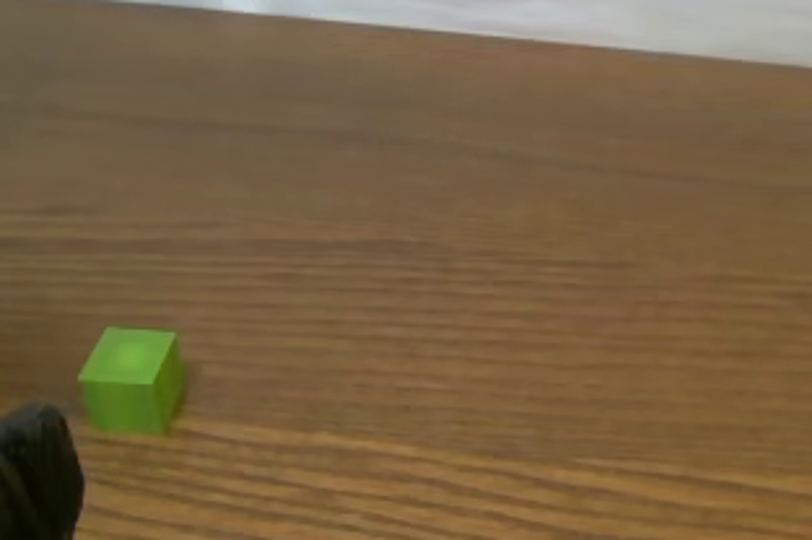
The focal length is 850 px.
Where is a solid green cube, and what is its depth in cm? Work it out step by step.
Pixel: (133, 377)
Edge pixels: (81, 377), (185, 383)
Size in pixels = √((185 - 81)² + (383 - 377)²) = 104 px
True size ≈ 3.5 cm
Depth = focal length × true size / size in pixels = 850 × 3.5 / 104 = 28.6 cm
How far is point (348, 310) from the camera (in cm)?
37.1
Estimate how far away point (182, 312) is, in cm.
36.2
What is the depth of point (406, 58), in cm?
59.3
